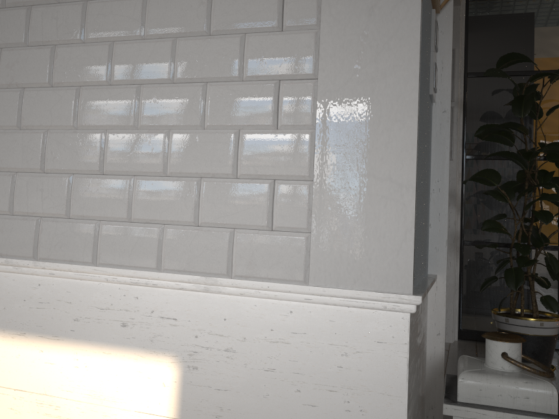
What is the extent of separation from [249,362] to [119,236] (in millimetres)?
456

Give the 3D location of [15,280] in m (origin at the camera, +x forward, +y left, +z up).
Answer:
(1.61, 0.73, -0.20)

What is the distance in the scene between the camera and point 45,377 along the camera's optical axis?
1.56 metres

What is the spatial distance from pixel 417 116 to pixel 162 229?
0.68m

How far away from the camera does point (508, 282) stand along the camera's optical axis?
3.01 metres

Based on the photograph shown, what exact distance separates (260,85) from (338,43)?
210 millimetres

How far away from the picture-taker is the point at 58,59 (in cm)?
155

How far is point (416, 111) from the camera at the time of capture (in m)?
1.25

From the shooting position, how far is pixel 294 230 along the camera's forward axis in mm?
1338

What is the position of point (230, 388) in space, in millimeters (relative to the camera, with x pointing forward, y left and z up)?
(1394, 115, -422)

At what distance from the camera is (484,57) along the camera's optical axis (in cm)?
387

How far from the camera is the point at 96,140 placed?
151 cm

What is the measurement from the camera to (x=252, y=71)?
54.0 inches

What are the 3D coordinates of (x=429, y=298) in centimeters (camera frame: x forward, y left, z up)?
(180, -46, -27)

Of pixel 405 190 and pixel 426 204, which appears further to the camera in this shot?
pixel 426 204

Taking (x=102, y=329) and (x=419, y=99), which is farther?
(x=102, y=329)

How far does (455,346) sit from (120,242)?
2.74 metres

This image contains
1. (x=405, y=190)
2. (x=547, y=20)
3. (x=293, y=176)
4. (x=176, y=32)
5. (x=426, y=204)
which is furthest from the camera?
(x=547, y=20)

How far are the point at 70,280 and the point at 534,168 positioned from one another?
2.90 metres

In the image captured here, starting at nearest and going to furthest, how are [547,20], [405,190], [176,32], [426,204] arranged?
[405,190]
[176,32]
[426,204]
[547,20]

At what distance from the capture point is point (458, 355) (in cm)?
339

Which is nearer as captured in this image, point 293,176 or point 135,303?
point 293,176

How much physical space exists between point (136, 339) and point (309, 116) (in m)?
0.71
